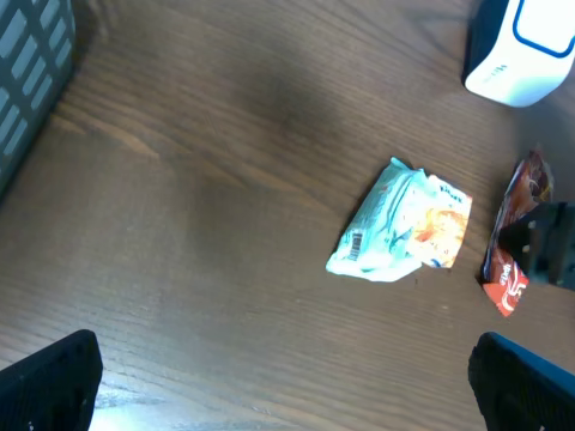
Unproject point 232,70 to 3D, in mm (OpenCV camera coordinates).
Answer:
(-51, -137, 366)

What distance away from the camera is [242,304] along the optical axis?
0.33 meters

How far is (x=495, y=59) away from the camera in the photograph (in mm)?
383

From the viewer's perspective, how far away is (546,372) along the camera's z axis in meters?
0.07

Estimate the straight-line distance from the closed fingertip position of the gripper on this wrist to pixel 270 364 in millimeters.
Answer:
246

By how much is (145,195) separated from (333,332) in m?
0.20

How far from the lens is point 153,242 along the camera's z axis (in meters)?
0.32

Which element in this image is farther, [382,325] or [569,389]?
[382,325]

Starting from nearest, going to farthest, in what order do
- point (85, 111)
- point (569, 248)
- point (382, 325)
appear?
point (569, 248), point (85, 111), point (382, 325)

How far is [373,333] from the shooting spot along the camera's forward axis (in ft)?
1.15

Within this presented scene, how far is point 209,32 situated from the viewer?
368mm

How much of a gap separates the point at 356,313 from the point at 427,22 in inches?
13.00

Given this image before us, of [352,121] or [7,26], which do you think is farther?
[352,121]

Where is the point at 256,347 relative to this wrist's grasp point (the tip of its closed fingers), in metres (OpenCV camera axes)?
(-0.024, 0.076, 0.228)

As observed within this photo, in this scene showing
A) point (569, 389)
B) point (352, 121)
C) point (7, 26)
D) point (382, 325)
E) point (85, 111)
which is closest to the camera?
point (569, 389)

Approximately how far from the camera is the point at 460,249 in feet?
1.28

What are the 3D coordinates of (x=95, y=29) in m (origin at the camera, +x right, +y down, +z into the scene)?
(-0.171, -0.166, 0.341)

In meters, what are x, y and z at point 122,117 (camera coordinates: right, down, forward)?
(-0.142, -0.084, 0.332)

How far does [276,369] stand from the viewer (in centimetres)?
32.4

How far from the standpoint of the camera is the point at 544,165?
41.7 cm

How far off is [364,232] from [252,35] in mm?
220

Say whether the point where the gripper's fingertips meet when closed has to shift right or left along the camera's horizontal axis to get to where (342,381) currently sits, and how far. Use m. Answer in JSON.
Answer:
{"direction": "right", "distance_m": 0.049}

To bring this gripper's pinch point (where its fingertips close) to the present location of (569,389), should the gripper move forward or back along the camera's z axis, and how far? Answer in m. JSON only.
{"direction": "back", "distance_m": 0.030}

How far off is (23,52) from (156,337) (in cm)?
21.5

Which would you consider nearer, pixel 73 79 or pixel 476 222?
pixel 73 79

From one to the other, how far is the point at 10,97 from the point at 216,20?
20.9 cm

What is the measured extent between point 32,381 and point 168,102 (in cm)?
30.6
